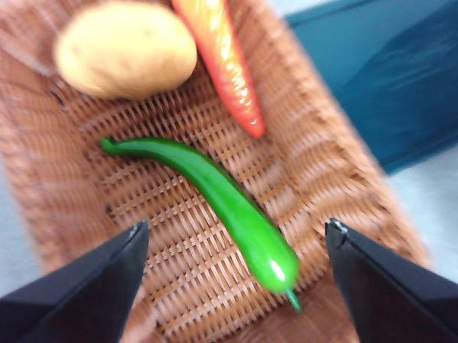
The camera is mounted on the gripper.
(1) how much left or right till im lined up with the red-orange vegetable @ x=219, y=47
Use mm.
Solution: 14 millimeters left
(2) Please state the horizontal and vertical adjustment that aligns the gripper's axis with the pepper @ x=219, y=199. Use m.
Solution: 0.013 meters left and 0.034 meters down
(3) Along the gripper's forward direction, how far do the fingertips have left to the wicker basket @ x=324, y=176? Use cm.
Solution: 11.2 centimeters
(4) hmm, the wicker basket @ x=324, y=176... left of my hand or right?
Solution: right
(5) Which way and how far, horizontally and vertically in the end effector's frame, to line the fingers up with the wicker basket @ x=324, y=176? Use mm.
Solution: 61 millimeters right and 24 millimeters down
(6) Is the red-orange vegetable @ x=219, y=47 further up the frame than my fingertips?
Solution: yes
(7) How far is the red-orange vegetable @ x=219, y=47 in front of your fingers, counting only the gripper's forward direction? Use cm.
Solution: 15.0 centimeters
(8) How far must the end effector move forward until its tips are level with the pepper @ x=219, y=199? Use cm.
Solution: 9.4 centimeters
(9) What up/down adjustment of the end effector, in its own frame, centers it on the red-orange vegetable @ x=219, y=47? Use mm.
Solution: 62 millimeters up
